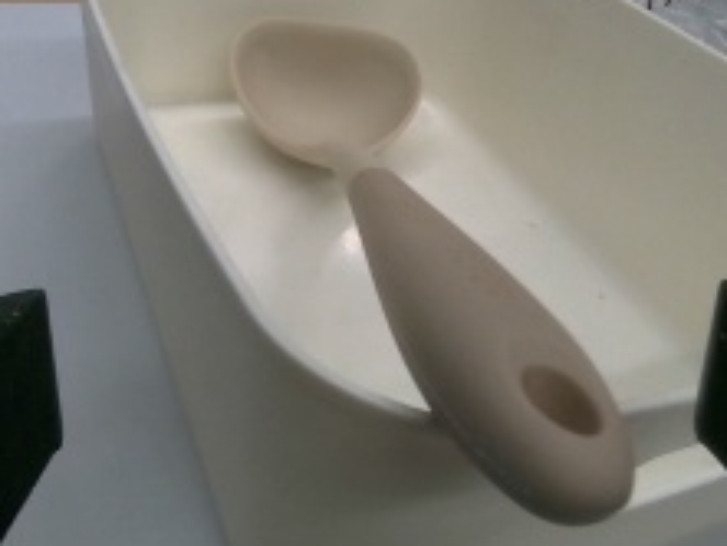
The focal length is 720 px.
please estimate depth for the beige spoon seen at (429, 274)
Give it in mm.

Roughly 118 mm from the viewpoint.

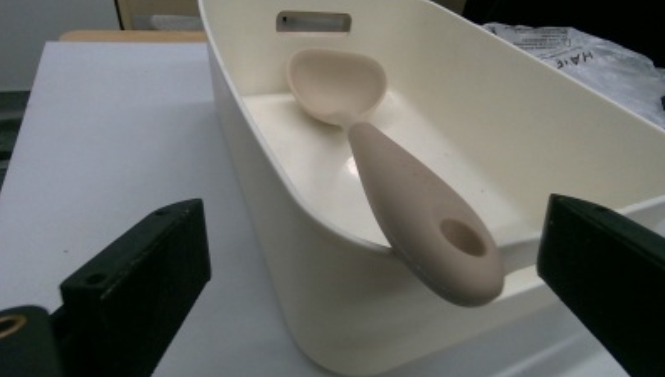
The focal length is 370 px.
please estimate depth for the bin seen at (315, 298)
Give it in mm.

Roughly 127 mm from the viewpoint.

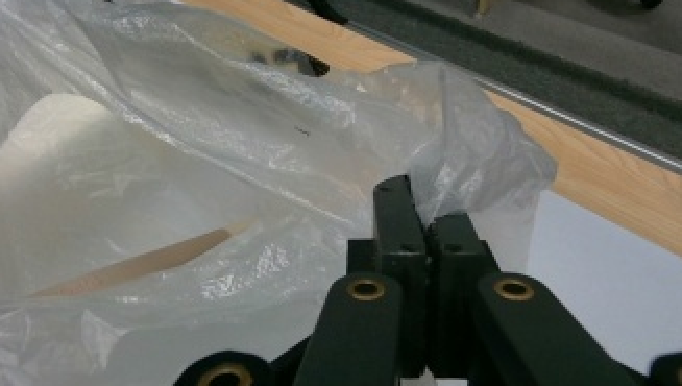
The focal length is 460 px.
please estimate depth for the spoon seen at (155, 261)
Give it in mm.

Roughly 289 mm from the viewpoint.

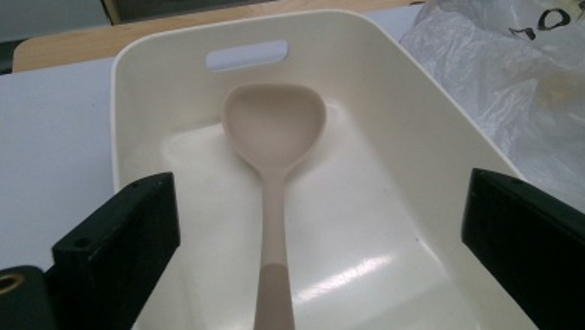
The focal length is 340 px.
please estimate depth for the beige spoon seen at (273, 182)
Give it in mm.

Roughly 247 mm from the viewpoint.

